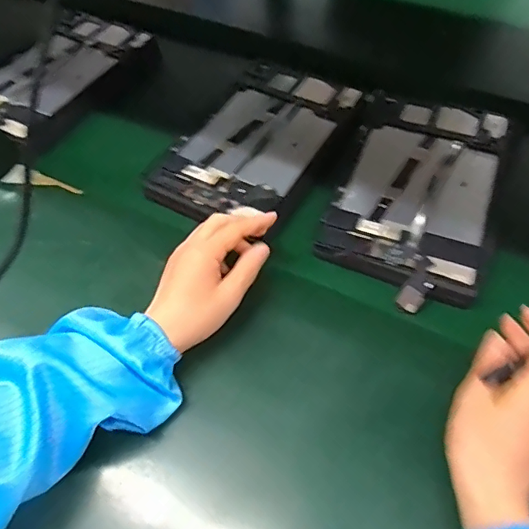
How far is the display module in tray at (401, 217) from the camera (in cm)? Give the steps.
Opposite edges: (468, 108), (404, 311)
True size ≈ 21.4 cm
Apparent size = sqrt((468 - 404)^2 + (311 - 108)^2) = 213 px
Focal length ≈ 500 px
Distance = focal length * true size / apparent size = 500 * 21.4 / 213 = 50.2 cm
